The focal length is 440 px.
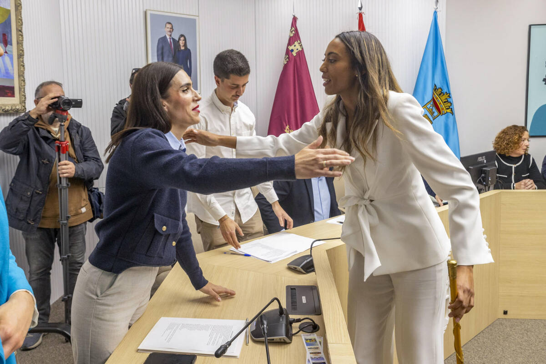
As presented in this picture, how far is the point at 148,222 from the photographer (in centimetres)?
129

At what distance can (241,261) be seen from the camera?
6.38 feet

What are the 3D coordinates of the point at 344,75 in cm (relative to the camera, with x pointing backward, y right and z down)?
(-148, 24, -36)

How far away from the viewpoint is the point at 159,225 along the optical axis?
130cm

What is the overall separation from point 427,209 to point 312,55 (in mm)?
3419

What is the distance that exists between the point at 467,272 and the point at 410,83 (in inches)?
149

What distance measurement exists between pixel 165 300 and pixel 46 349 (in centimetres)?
160

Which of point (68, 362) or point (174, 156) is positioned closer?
point (174, 156)

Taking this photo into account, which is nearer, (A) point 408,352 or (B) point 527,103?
(A) point 408,352

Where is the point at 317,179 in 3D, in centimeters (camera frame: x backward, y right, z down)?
(-349, 35, -2)

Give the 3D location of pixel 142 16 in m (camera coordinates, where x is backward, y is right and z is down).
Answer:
(-3.67, -1.08, -1.37)

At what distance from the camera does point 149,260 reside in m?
1.31

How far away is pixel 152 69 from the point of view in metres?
1.43

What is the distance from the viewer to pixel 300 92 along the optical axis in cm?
436

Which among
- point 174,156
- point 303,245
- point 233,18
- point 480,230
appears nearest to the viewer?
point 174,156

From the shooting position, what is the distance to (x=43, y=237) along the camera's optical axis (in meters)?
2.85

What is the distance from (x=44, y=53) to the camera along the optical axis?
3.20m

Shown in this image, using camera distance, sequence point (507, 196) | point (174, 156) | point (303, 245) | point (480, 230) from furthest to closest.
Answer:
1. point (507, 196)
2. point (303, 245)
3. point (480, 230)
4. point (174, 156)

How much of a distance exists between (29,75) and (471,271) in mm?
3014

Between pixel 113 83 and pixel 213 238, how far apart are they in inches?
71.7

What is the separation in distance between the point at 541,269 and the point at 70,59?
3.81 m

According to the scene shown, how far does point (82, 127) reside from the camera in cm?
308

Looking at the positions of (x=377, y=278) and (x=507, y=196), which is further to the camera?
(x=507, y=196)
